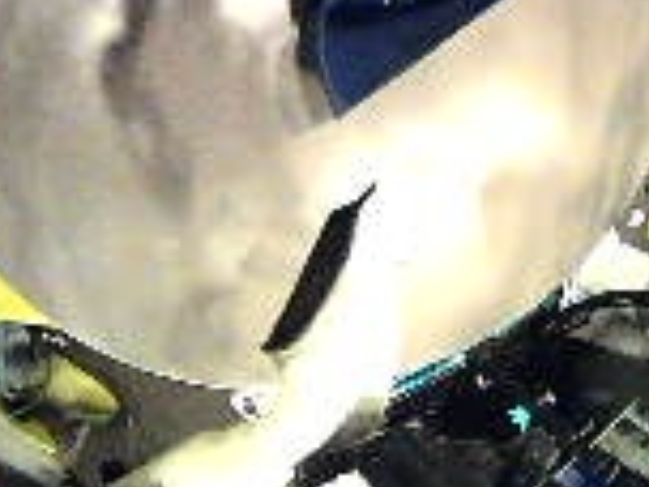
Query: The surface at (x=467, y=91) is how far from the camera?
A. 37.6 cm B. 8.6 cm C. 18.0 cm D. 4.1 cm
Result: C
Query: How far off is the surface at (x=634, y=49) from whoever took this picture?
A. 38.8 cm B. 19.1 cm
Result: B
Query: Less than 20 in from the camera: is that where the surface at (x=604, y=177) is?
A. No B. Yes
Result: B
